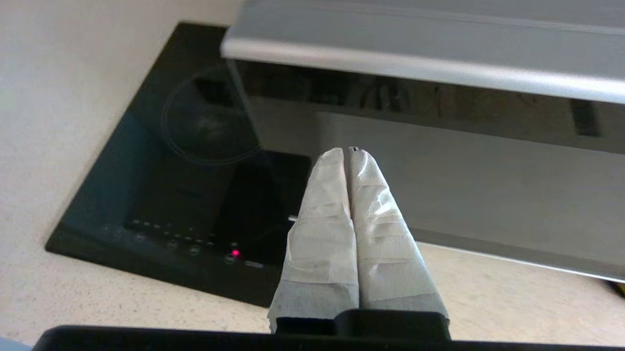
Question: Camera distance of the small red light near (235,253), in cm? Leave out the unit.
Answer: 34.8

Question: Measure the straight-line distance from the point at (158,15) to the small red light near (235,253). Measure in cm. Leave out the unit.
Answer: 44.0

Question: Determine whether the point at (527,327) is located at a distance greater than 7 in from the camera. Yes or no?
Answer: Yes.

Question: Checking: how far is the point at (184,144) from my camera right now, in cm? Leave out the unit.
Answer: 41.5

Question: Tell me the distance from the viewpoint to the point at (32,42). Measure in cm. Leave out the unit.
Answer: 53.8

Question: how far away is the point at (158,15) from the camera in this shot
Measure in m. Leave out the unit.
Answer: 0.532

